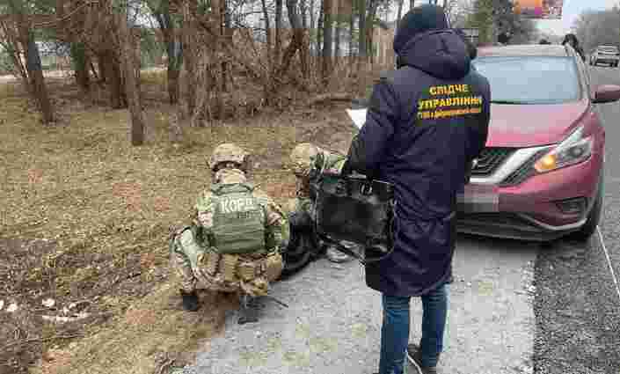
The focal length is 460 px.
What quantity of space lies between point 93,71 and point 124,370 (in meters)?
10.9

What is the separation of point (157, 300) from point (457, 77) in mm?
2685

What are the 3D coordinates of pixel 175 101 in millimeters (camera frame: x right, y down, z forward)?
(-3367, -2135, 11547)

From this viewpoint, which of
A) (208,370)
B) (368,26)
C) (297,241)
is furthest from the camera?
(368,26)

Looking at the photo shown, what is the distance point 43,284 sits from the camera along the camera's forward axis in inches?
163

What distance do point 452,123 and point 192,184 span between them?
483 cm

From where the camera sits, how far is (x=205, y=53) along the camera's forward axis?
8234mm

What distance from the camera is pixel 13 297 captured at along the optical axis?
3.98 meters

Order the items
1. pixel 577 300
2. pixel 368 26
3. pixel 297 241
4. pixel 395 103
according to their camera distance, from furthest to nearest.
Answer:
pixel 368 26 > pixel 297 241 > pixel 577 300 > pixel 395 103

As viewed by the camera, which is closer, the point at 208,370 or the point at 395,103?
the point at 395,103

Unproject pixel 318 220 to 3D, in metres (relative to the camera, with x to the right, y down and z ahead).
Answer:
(0.04, 0.16, 2.18)

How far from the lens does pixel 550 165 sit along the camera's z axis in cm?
349

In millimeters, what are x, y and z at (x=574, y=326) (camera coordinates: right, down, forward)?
(1661, 872, 2895)

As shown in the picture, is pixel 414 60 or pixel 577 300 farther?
pixel 577 300

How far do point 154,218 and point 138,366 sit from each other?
2.72m

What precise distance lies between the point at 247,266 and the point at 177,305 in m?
0.79

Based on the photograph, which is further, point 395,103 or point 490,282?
point 490,282

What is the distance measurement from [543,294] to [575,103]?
5.92ft

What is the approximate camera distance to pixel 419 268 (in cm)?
206

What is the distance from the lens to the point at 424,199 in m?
1.98

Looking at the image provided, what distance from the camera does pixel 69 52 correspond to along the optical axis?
433 inches

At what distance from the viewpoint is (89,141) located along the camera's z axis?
27.5 feet

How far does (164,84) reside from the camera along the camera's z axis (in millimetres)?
14453
